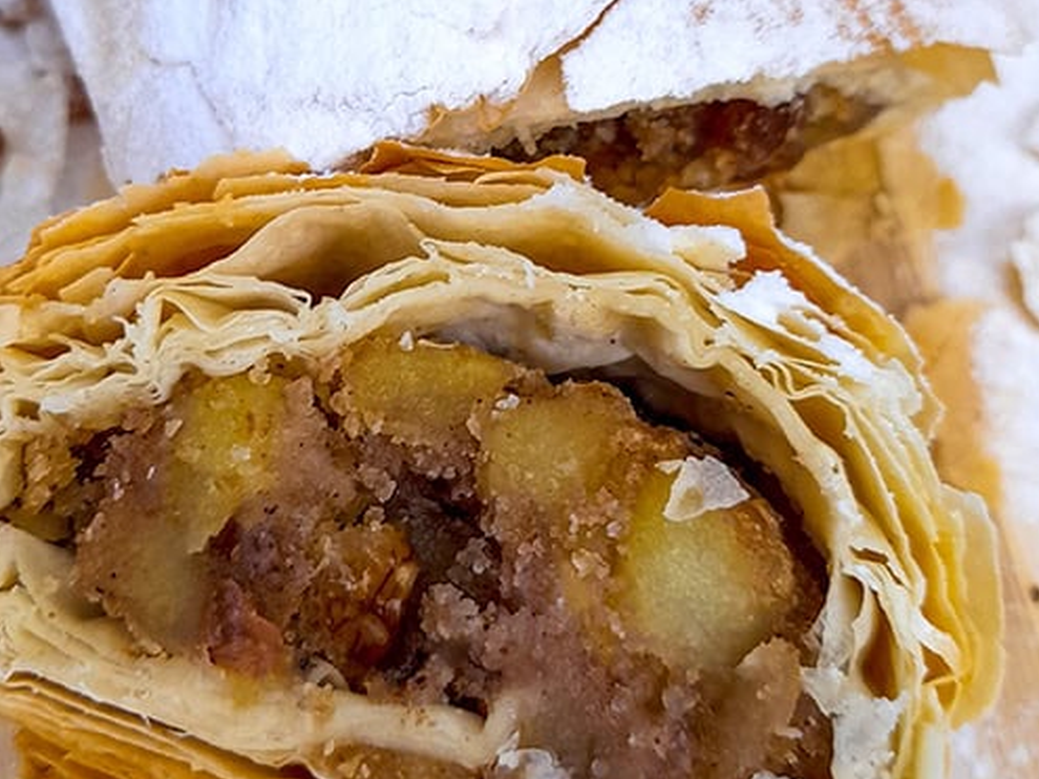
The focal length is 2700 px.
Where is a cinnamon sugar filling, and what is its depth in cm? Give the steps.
Location: (479, 593)
Edges: (89, 441), (825, 744)
Size in pixels = √((825 − 89)² + (744 − 441)²) = 796 px
True size ≈ 7.5 cm
Distance from the camera = focal length × true size ÷ size in pixels = 2700 × 7.5 ÷ 796 = 25.4 cm
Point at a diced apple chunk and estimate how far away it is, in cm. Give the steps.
Location: (704, 578)
Edges: (632, 515), (769, 635)
Size in pixels = √((769 − 632)² + (635 − 515)²) = 182 px
True size ≈ 1.7 cm
Distance from the camera = focal length × true size ÷ size in pixels = 2700 × 1.7 ÷ 182 = 25.2 cm
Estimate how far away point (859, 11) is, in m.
0.30
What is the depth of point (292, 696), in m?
0.25
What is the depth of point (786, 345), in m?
0.25
